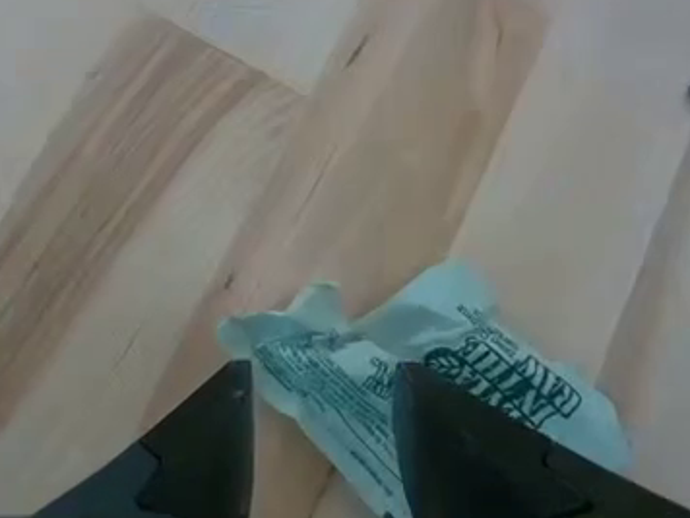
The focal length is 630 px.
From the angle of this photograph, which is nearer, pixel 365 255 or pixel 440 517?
pixel 440 517

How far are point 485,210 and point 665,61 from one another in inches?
2.41

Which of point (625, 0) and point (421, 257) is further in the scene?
point (625, 0)

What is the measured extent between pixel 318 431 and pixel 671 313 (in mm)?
88

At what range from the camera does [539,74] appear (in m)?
0.153

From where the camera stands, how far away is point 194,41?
13.3 cm

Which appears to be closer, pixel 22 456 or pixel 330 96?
pixel 22 456

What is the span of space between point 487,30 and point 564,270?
0.058 meters

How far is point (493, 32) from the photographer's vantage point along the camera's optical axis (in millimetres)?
151

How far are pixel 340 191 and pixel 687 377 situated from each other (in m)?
0.090

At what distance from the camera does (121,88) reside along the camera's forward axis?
0.128 metres

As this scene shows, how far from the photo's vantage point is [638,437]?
0.479ft

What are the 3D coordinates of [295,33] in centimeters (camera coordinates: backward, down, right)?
(-13.9, -4.9, -1.1)

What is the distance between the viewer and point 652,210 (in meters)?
0.155

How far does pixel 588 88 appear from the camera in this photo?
0.511 ft

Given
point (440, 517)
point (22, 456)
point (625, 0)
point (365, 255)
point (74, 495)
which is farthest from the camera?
point (625, 0)

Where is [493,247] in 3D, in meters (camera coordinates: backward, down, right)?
(-0.144, -0.002, 0.032)

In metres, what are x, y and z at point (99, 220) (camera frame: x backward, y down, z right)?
(-0.123, -0.008, -0.050)

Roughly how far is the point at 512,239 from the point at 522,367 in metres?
0.029

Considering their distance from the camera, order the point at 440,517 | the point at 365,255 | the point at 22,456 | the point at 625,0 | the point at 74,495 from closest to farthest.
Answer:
the point at 74,495 → the point at 440,517 → the point at 22,456 → the point at 365,255 → the point at 625,0

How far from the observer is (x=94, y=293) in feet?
0.396

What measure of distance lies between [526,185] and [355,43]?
0.050 m

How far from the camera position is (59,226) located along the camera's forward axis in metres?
0.121
